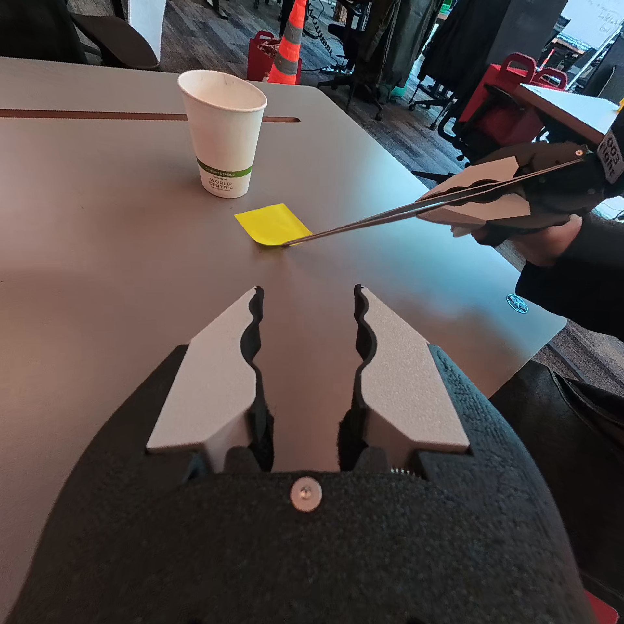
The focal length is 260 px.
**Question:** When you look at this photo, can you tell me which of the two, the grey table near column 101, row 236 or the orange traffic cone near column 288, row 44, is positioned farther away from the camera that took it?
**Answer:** The orange traffic cone

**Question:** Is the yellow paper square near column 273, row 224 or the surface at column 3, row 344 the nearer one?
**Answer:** The surface at column 3, row 344

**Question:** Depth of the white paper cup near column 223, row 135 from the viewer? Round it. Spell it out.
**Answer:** Twenty-eight centimetres

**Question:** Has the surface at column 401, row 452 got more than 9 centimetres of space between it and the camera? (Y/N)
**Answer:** N

